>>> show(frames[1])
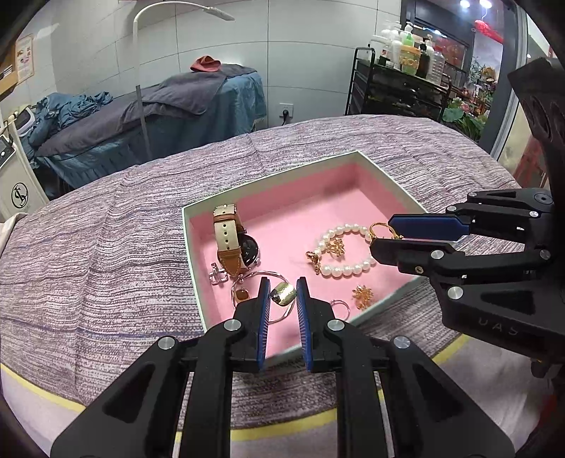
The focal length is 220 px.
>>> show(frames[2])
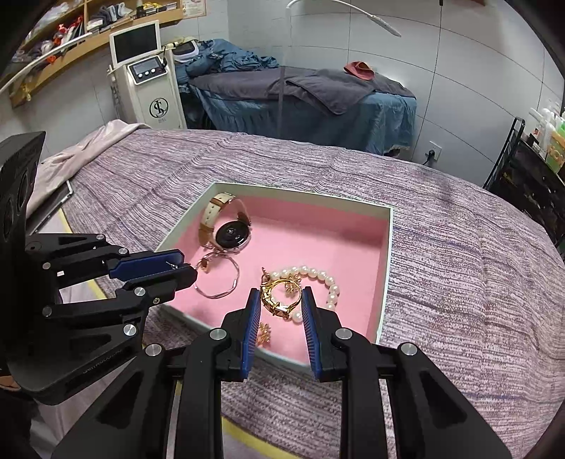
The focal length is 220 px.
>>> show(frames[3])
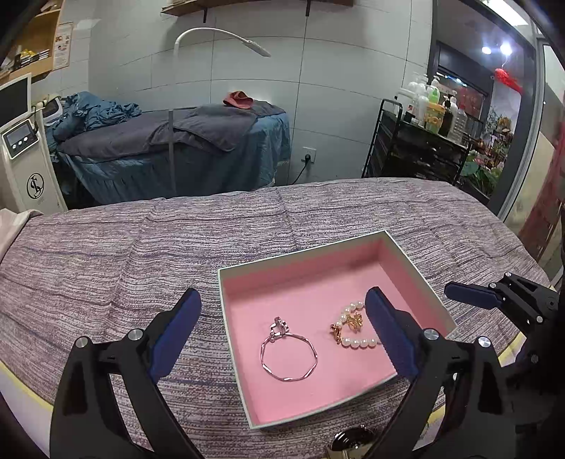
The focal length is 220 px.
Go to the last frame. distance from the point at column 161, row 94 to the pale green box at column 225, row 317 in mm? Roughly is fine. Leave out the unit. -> 1803
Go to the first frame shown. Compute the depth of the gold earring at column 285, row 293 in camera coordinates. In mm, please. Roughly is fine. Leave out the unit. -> 121
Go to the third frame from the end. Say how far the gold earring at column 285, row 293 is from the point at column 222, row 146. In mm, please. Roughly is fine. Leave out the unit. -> 317
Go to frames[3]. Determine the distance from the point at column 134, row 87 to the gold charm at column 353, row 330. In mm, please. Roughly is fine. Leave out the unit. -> 2145
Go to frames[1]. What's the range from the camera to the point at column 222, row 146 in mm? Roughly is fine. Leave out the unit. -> 357
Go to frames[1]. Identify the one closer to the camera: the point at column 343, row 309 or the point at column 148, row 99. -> point at column 343, row 309
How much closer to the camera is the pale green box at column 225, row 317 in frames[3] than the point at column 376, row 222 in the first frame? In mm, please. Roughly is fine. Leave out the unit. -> 57
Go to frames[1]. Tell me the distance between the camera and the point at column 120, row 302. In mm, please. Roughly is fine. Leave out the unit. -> 161
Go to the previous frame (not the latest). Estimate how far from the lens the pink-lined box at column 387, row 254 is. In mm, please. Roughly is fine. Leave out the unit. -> 152
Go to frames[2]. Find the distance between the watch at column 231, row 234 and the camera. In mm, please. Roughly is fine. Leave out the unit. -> 238
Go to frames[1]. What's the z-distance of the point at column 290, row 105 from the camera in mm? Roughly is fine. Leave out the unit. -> 1206
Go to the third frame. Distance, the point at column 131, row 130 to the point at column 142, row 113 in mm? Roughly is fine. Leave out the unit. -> 742
